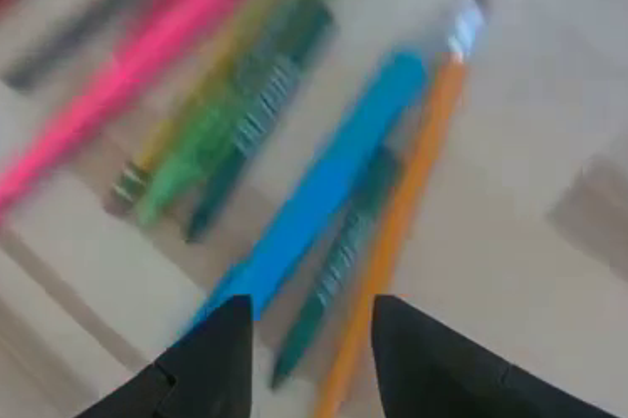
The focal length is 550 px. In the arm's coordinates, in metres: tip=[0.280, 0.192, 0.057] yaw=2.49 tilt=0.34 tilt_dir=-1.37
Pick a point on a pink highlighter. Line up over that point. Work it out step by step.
Pink highlighter: pixel (195, 4)
Where the gripper would land: (350, 252)
Gap right in the picture ≈ -0.051 m
Gap up in the picture ≈ 0.080 m
Picture right, in the arm's axes = (cos(yaw), sin(yaw)) = (cos(2.49), sin(2.49)) = (-0.795, 0.606)
Picture up, in the arm's axes = (-sin(yaw), cos(yaw)) = (-0.606, -0.795)
Move = gap right × picture right + gap up × picture up = -0.051 × (-0.795, 0.606) + 0.080 × (-0.606, -0.795) = (-0.008, -0.095) m
New position = tip + move = (0.280, 0.192) + (-0.008, -0.095) = (0.272, 0.097) m
Length of the move = √((-0.008)² + (-0.095)²) = 0.095 m
Lined up before moving (within 0.02 m)? 0.095 ≥ 0.02, so no
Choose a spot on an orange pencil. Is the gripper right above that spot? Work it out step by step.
Orange pencil: pixel (400, 212)
Where the gripper would land: (350, 252)
Gap right in the picture ≈ 0.015 m
Gap up in the picture ≈ 0.014 m
Picture right, in the arm's axes = (cos(yaw), sin(yaw)) = (cos(2.49), sin(2.49)) = (-0.795, 0.606)
Picture up, in the arm's axes = (-sin(yaw), cos(yaw)) = (-0.606, -0.795)
Move = gap right × picture right + gap up × picture up = 0.015 × (-0.795, 0.606) + 0.014 × (-0.606, -0.795) = (-0.020, -0.002) m
New position = tip + move = (0.280, 0.192) + (-0.020, -0.002) = (0.260, 0.190) m
Length of the move = √((-0.020)² + (-0.002)²) = 0.02010 m
Lined up (within 0.02 m)? 0.02010 ≥ 0.02, so no
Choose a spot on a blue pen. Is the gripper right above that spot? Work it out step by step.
Blue pen: pixel (254, 279)
Where the gripper would land: (350, 252)
Gap right in the picture ≈ -0.030 m
Gap up in the picture ≈ -0.009 m
Picture right, in the arm's axes = (cos(yaw), sin(yaw)) = (cos(2.49), sin(2.49)) = (-0.795, 0.606)
Picture up, in the arm's axes = (-sin(yaw), cos(yaw)) = (-0.606, -0.795)
Move = gap right × picture right + gap up × picture up = -0.030 × (-0.795, 0.606) + (-0.009) × (-0.606, -0.795) = (0.029, -0.011) m
New position = tip + move = (0.280, 0.192) + (0.029, -0.011) = (0.309, 0.181) m
Length of the move = √(0.029² + (-0.011)²) = 0.031 m
Lined up (within 0.02 m)? 0.031 ≥ 0.02, so no
